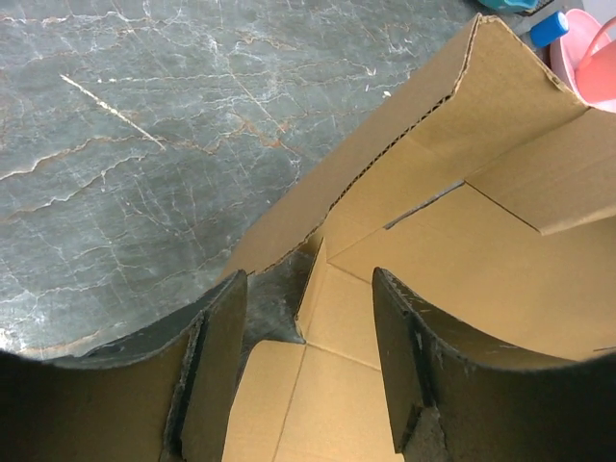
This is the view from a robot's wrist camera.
| fingertips to the box @ (x=474, y=188) (cm) | 10.5 |
